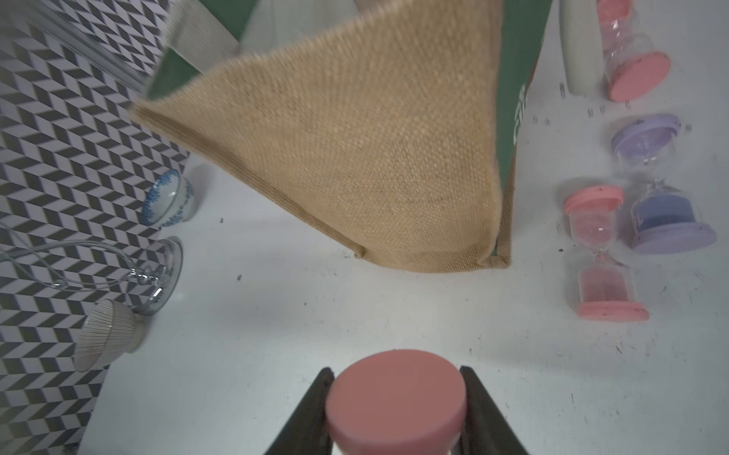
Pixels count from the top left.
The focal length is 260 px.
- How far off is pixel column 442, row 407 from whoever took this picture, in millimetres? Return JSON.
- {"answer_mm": 69}
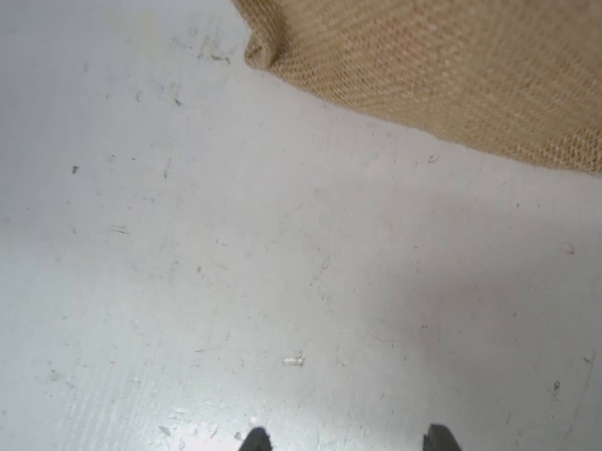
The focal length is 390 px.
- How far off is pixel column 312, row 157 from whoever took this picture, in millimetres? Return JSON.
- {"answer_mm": 160}
